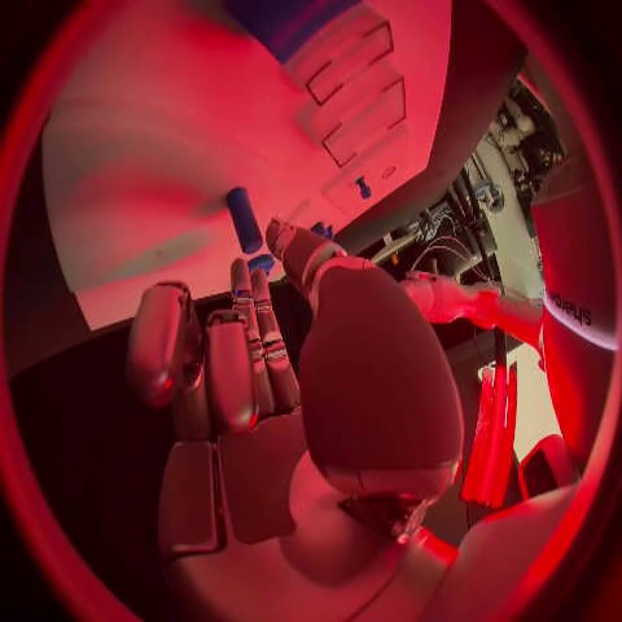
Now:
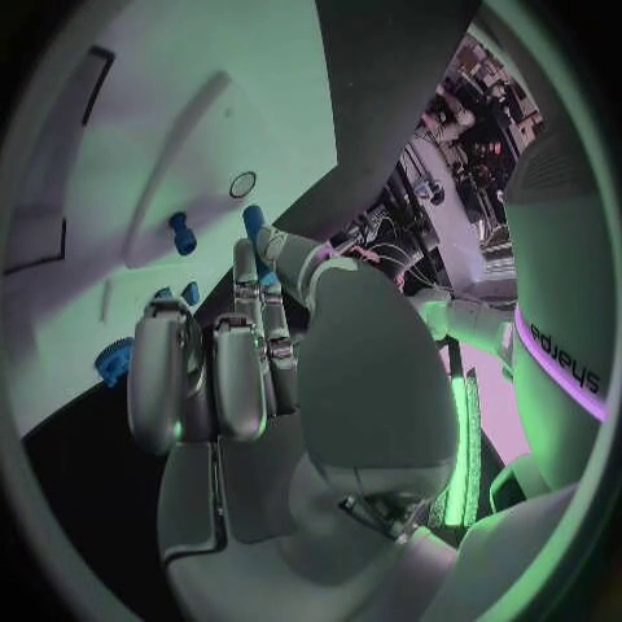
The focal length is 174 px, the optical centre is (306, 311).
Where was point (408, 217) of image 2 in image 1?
[469, 216]
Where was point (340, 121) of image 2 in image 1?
[433, 144]
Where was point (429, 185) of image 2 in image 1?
[490, 190]
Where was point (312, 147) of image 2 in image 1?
[418, 157]
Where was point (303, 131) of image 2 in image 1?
[417, 150]
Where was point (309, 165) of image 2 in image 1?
[412, 167]
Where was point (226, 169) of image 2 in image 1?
[386, 162]
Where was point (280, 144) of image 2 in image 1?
[407, 155]
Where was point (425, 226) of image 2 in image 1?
[484, 226]
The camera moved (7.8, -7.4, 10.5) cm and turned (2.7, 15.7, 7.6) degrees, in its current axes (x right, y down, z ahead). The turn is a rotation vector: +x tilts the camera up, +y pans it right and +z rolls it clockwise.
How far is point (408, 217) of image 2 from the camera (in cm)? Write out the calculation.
Same point in image 1: (469, 216)
Lens distortion: too large to triangulate
Depth ≈ 49.5 cm
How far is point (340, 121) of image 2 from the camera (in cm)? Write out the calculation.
Same point in image 1: (433, 144)
Lens distortion: too large to triangulate
Depth ≈ 11.8 cm
